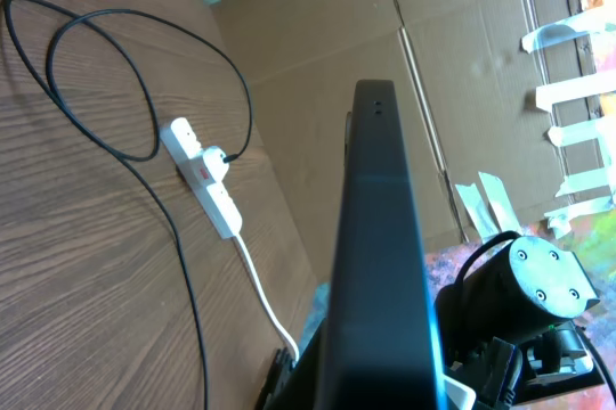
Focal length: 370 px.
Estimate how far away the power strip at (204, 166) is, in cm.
60.2
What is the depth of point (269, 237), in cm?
84.1
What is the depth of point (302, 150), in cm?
101.3
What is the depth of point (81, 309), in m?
0.333
